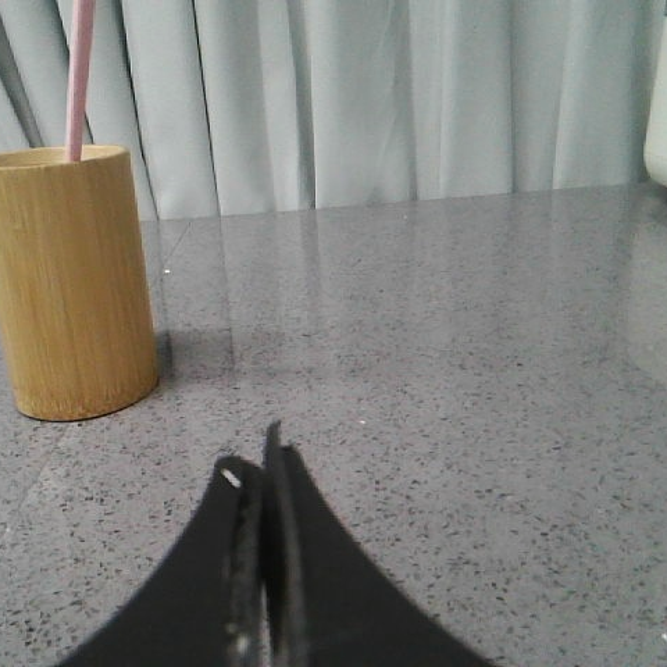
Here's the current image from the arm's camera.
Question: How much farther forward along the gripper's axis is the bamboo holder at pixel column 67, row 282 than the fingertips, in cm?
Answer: 21.3 centimetres forward.

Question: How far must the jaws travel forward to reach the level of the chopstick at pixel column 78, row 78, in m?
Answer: 0.210 metres ahead.

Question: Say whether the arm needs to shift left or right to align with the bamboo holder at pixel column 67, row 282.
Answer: The answer is left.

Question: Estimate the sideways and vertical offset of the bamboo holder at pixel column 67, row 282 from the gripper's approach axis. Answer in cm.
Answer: It's 9.0 centimetres left and 2.8 centimetres down.

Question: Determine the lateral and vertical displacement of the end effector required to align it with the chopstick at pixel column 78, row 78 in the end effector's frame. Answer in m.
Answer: Shift 0.076 metres left and 0.063 metres up.

